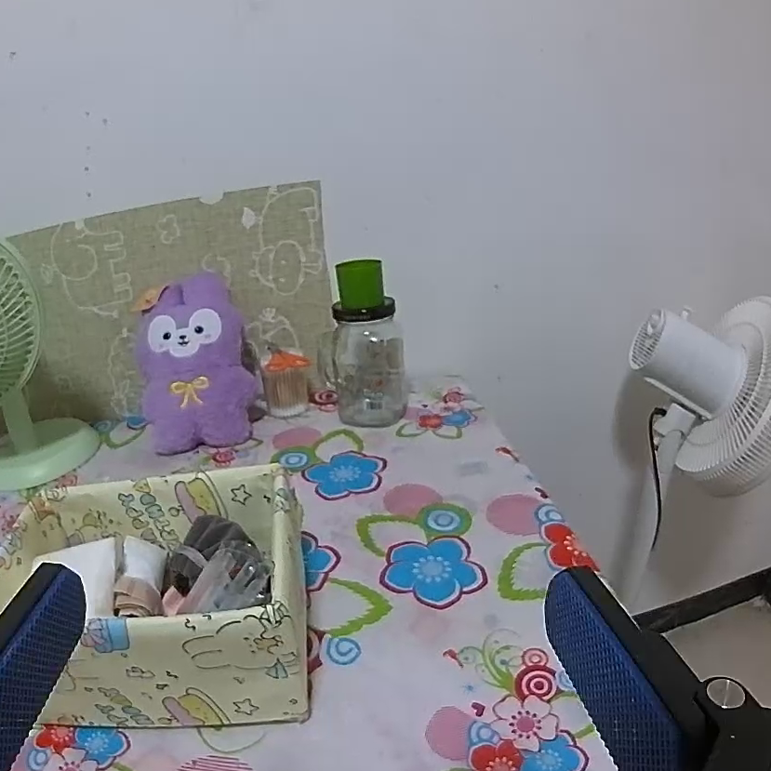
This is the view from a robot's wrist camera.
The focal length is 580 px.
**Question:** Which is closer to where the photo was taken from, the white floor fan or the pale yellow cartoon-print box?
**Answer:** The pale yellow cartoon-print box, I think.

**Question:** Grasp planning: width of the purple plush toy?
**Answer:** Around 12.5 cm, I'd say.

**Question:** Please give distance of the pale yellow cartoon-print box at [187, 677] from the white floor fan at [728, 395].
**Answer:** approx 71.8 cm

